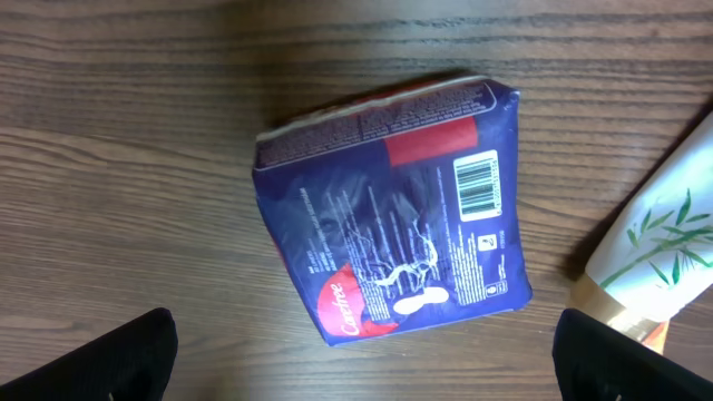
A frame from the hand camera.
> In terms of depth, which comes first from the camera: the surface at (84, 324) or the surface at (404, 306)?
The surface at (404, 306).
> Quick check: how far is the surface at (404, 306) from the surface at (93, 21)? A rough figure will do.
8 in.
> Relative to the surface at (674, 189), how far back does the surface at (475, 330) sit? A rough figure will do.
3 in.
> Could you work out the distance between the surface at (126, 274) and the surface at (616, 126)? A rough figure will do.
13 in.
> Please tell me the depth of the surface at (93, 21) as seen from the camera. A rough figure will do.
7 in.
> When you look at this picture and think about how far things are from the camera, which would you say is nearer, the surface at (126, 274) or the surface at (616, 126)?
The surface at (616, 126).
